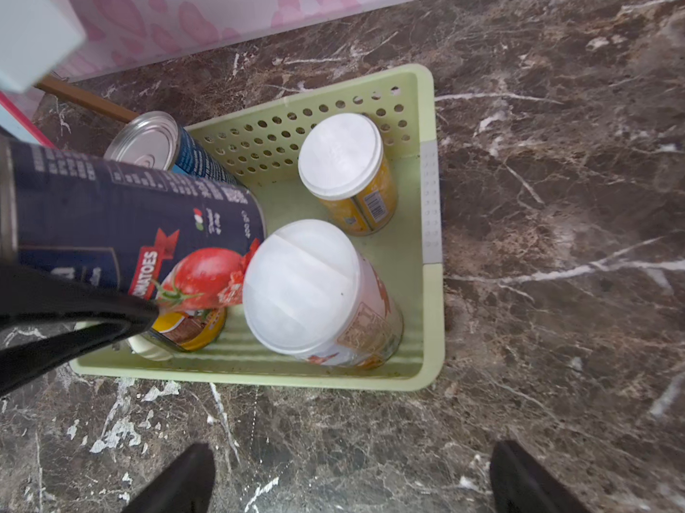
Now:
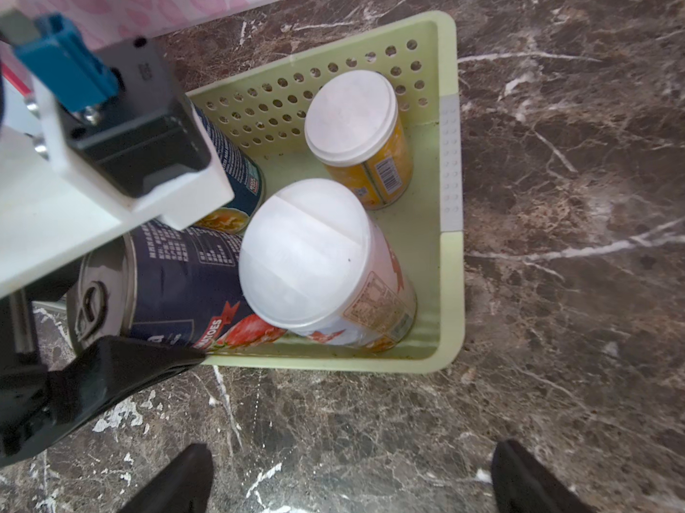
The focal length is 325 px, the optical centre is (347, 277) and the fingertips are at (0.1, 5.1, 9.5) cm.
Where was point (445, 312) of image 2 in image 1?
[427, 334]
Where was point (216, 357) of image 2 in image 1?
[214, 375]
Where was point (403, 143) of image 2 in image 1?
[388, 177]
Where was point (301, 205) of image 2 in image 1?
[298, 244]
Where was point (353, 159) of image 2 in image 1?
[343, 194]
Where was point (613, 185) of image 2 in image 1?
[575, 215]
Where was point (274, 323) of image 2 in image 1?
[275, 349]
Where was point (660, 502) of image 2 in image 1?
[620, 500]
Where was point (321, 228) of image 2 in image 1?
[317, 264]
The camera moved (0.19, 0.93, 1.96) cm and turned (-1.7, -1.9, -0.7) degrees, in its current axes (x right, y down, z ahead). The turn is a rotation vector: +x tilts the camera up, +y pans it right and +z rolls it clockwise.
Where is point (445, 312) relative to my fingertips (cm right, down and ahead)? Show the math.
Same point in image 1: (427, 334)
Lens distortion: small, but non-square pixels can throw off triangulation
Depth ~ 15.2 cm
Right of the camera = (x - centre x) * depth / focal length = (445 - 347) * 15.2 / 325 = 4.6 cm
Down from the camera = (y - centre y) * depth / focal length = (312 - 277) * 15.2 / 325 = 1.6 cm
From the fingertips = (right, down, depth) - fingertips = (4.6, 1.6, 15.2) - (0.1, 5.1, 9.5) = (4.5, -3.5, 5.7) cm
If I closed now, would that point be between the fingertips? no
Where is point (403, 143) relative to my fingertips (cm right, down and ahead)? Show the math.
Same point in image 1: (388, 177)
Lens distortion: small
Without the rotation = (388, 177) rotated by (1.7, 1.9, 0.7) degrees = (401, 166)
Shift in y = 166 - 143 = 23 px
Pixels from centre = 166 - 277 = -111 px
Depth = (focal length * move down - pixels from centre * move ahead) / shift = (325 * 0.93 - (-111) * 1.96) / 23 = (302.25 - (-217.56)) / 23 = 519.81 / 23 = 22.6 cm
Right of the camera ~ 3.9 cm
Down from the camera ~ -8.7 cm
From the fingertips = (right, down, depth) - fingertips = (3.9, -8.7, 22.6) - (0.1, 5.1, 9.5) = (3.8, -13.8, 13.1) cm
If I closed now, would that point be between the fingertips? no
